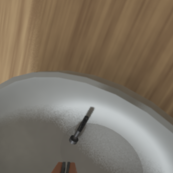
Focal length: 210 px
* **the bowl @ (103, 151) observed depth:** 176 millimetres
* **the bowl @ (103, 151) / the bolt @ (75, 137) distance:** 26 millimetres
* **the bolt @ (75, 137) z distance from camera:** 176 millimetres
